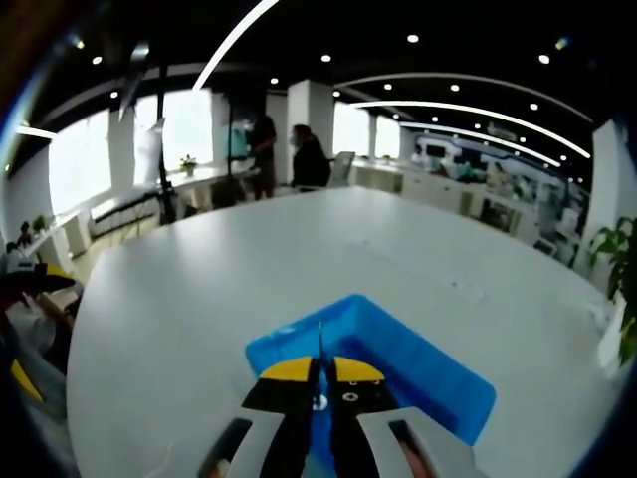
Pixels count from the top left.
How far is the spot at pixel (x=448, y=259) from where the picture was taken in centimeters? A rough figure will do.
39 centimeters.

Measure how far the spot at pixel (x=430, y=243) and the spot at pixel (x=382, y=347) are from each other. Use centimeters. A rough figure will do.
35 centimeters.

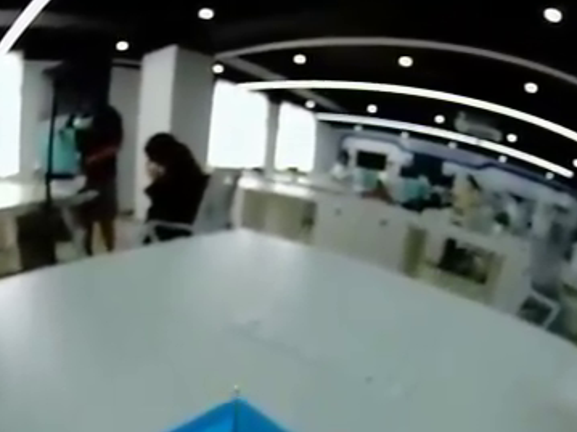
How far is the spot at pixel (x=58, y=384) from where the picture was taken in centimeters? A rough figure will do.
28 centimeters.

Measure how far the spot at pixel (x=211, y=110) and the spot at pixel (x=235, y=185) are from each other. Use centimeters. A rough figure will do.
241 centimeters.

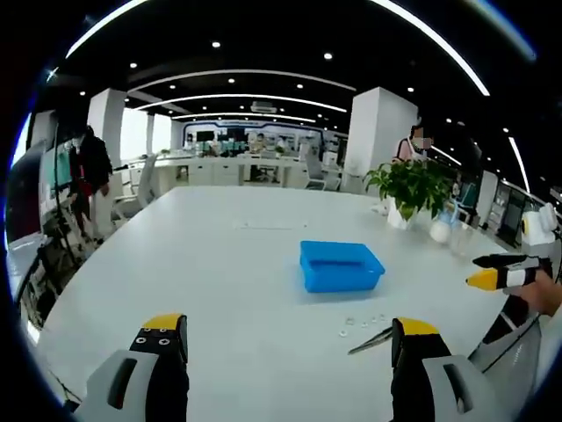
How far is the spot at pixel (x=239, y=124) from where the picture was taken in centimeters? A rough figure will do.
472 centimeters.

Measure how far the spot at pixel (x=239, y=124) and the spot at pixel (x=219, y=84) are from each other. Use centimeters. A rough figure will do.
173 centimeters.

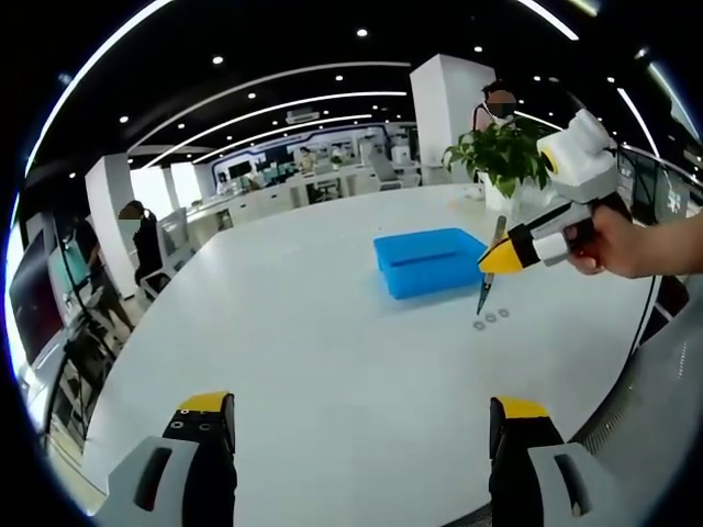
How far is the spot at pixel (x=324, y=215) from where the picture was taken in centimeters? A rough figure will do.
80 centimeters.

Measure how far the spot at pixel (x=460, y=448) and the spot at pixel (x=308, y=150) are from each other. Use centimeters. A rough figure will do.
539 centimeters.

